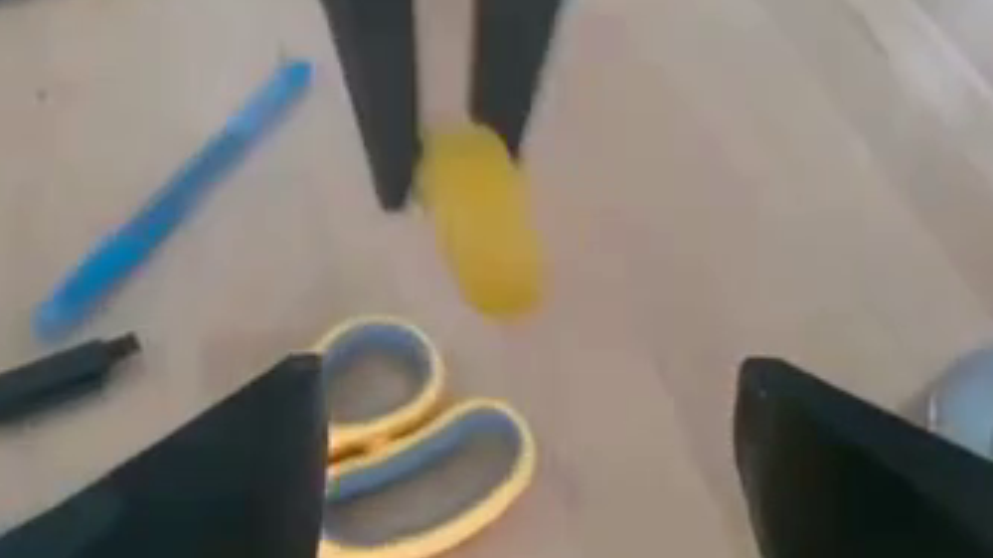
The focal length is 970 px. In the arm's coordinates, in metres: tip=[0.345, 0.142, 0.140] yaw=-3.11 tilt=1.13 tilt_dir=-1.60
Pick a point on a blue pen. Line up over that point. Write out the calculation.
Blue pen: pixel (174, 189)
Going straight down, the gripper lands: below the image
Offset right in the image: about -0.079 m
Offset up in the image: about 0.181 m
Image right, in the arm's axes = (cos(yaw), sin(yaw)) = (cos(-3.11), sin(-3.11)) = (-1.000, -0.032)
Image up, in the arm's axes = (-sin(yaw), cos(yaw)) = (0.032, -1.000)
Move = offset right * image right + offset up * image up = -0.079 * (-1.000, -0.032) + 0.181 * (0.032, -1.000) = (0.085, -0.178) m
New position = tip + move = (0.345, 0.142) + (0.085, -0.178) = (0.430, -0.036) m
Length of the move = sqrt(0.085^2 + (-0.178)^2) = 0.197 m
Lined up already (within 0.02 m)? 0.197 >= 0.02, so no
